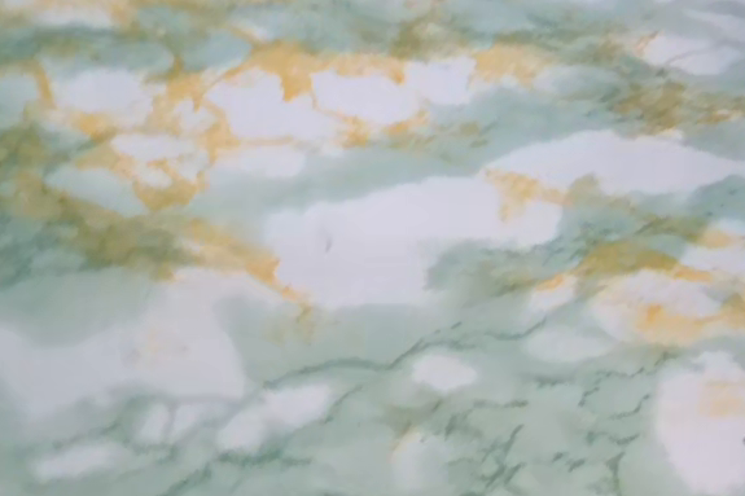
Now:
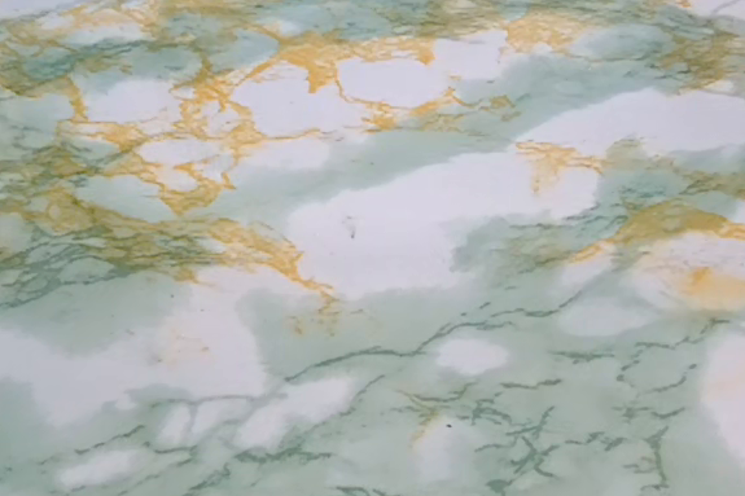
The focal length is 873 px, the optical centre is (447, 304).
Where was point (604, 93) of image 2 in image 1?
[566, 130]
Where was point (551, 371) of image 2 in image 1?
[518, 392]
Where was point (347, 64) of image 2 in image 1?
[321, 75]
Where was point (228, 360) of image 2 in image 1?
[207, 362]
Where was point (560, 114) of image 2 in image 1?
[525, 146]
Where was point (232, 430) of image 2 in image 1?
[212, 431]
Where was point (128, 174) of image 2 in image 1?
[101, 165]
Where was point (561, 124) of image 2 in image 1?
[527, 156]
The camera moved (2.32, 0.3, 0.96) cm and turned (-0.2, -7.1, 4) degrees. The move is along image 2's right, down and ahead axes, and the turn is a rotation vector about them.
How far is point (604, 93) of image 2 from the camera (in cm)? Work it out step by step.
In image 1: (566, 130)
Lens distortion: small, but non-square pixels can throw off triangulation
Estimated depth ≈ 28.7 cm
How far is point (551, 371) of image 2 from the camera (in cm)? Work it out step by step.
In image 1: (518, 392)
Lens distortion: small
Corrected for the turn = (518, 392) rotated by (0.2, 7.1, -4) degrees = (634, 381)
Shift in x = 634 − 551 = 83 px
Pixels from centre = 634 − 447 = 187 px
Depth = (focal length × move right − pixels from centre × move ahead) ÷ shift = (873 × 2.32 − 187 × 0.96) ÷ 83 = (2025.36 − 179.52) ÷ 83 = 1845.84 ÷ 83 = 22.2 cm
